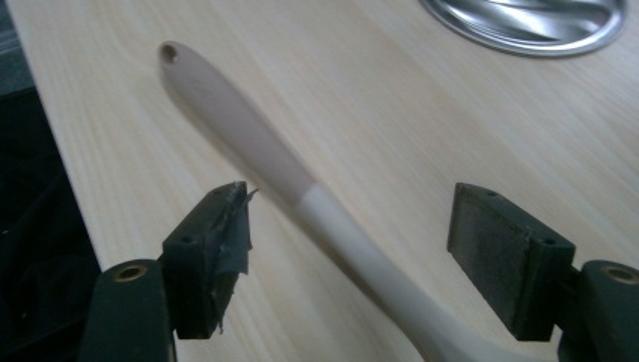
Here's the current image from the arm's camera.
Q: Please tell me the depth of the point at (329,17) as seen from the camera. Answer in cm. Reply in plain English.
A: In this image, the depth of the point at (329,17) is roughly 20.7 centimetres.
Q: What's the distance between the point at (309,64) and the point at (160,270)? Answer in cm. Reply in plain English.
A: Measured in 3D, the distance from the point at (309,64) to the point at (160,270) is 15.5 centimetres.
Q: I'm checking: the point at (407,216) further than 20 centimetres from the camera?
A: no
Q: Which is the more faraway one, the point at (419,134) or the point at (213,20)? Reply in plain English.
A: In terms of distance to the camera, between the point at (419,134) and the point at (213,20) the larger belongs to the point at (213,20).
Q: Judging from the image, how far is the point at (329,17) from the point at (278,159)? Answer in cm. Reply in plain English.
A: Going straight from the point at (329,17) to the point at (278,159) covers 10.7 centimetres.
